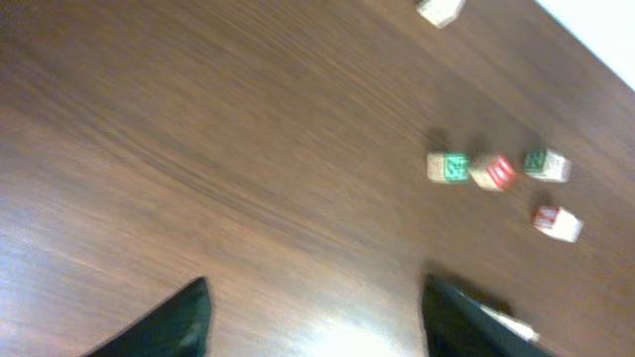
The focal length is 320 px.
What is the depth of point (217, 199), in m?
0.325
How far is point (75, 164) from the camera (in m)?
0.291
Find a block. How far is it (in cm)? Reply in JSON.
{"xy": [557, 222], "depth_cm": 41.0}
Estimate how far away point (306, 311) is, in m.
0.356
